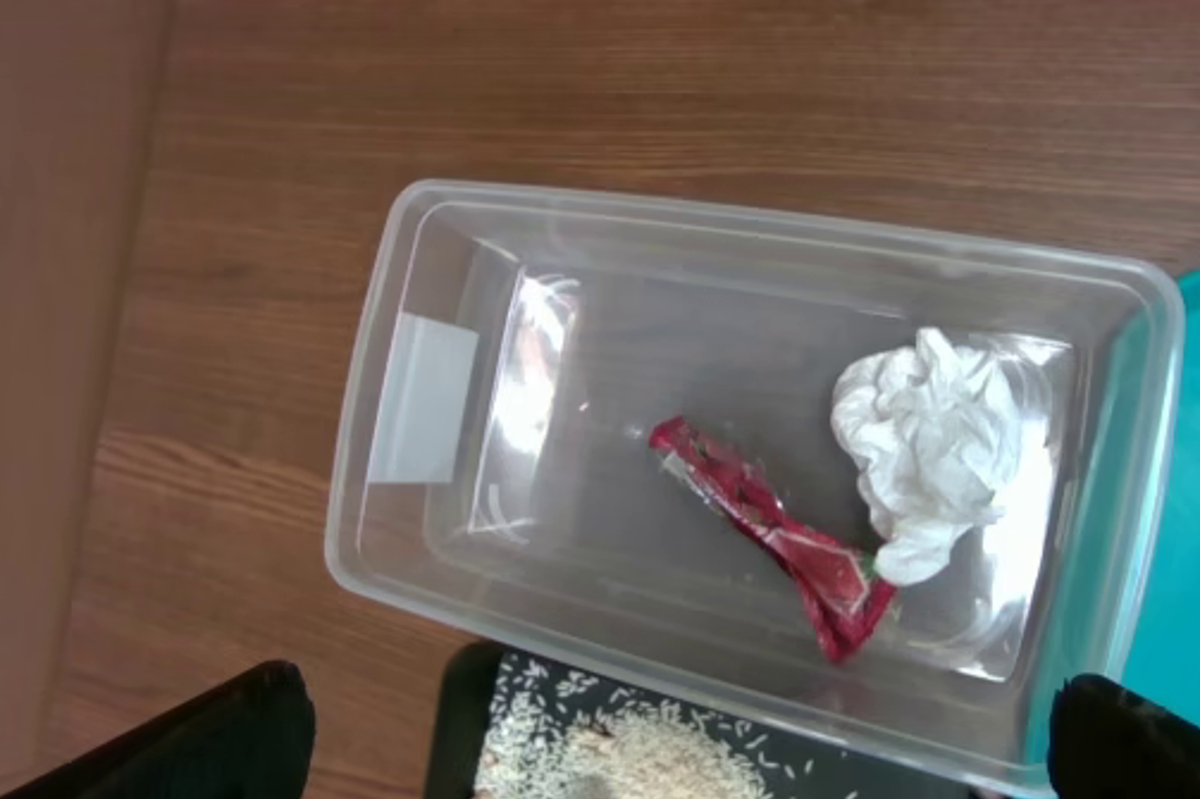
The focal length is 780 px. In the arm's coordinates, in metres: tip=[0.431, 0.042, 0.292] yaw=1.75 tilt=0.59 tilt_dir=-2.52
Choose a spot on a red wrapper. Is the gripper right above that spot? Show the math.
Red wrapper: at (829, 568)
Where the gripper would land: (843, 547)
Error right in the picture ~ -0.007 m
Error up in the picture ~ -0.009 m
Picture right, in the arm's axes = (cos(yaw), sin(yaw)) = (cos(1.75), sin(1.75)) = (-0.178, 0.984)
Picture up, in the arm's axes = (-sin(yaw), cos(yaw)) = (-0.984, -0.178)
Move = error right * picture right + error up * picture up = -0.007 * (-0.178, 0.984) + (-0.009) * (-0.984, -0.178) = (0.010, -0.005) m
Target = tip + move = (0.431, 0.042) + (0.010, -0.005) = (0.441, 0.037) m
Distance to move = sqrt(0.010**2 + (-0.005)**2) = 0.011 m
Lined up (within 0.02 m)? 0.011 < 0.02, so yes
